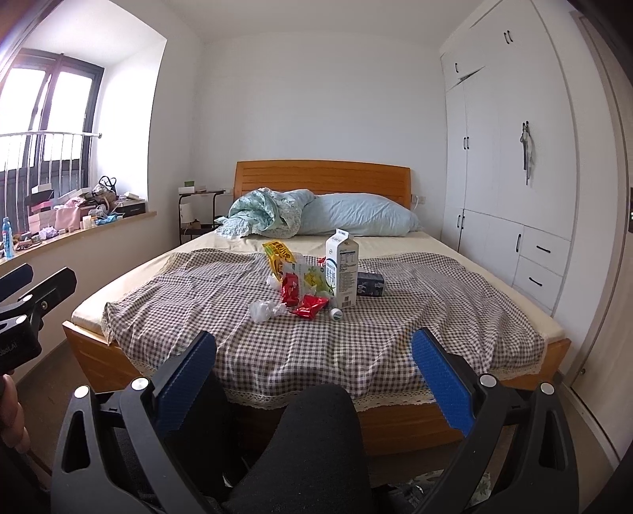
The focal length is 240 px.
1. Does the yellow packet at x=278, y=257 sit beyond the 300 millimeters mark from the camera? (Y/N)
Y
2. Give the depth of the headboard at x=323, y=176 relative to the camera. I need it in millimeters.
2206 millimeters
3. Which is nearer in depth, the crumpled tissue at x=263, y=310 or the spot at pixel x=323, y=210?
the crumpled tissue at x=263, y=310
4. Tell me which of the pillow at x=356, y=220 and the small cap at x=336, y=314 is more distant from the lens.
the pillow
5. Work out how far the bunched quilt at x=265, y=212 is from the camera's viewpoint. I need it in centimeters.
150.1 centimeters
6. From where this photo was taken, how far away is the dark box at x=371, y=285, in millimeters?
777 millimeters
